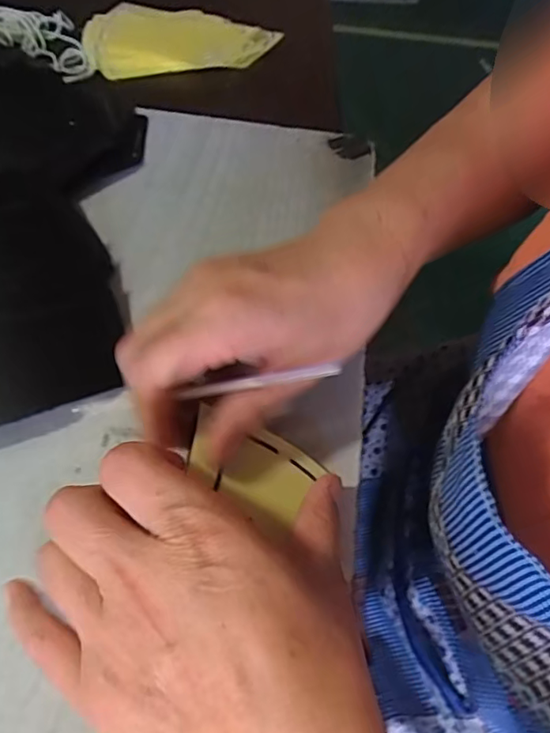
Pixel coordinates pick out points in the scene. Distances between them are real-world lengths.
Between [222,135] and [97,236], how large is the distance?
133mm

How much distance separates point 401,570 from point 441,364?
18.9cm

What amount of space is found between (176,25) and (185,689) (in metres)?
0.543

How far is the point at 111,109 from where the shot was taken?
0.436m

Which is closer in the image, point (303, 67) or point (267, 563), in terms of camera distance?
point (267, 563)

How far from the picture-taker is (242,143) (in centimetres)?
41.4

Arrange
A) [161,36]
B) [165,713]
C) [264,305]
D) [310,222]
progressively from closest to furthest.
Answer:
[165,713] < [264,305] < [310,222] < [161,36]

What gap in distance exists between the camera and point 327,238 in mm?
253

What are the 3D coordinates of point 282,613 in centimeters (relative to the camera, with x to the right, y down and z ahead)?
(0.2, 7.6, 17.0)

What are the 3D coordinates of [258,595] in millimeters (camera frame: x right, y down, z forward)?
(-5, 71, 170)

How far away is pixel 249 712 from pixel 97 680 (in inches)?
2.11

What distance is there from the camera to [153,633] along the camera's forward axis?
0.561ft

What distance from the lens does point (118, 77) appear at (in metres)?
0.480

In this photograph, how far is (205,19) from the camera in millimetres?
518

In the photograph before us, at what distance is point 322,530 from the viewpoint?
0.727 feet

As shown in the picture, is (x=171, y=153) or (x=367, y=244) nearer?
(x=367, y=244)

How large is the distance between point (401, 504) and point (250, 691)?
24.0cm

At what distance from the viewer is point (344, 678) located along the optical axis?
0.543 feet

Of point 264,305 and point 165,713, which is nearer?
point 165,713

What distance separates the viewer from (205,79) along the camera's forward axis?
0.486 meters

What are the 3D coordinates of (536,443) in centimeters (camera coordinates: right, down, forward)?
(10.9, 3.2, 23.3)

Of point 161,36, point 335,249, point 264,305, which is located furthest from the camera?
point 161,36

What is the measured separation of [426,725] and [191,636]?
0.830 feet
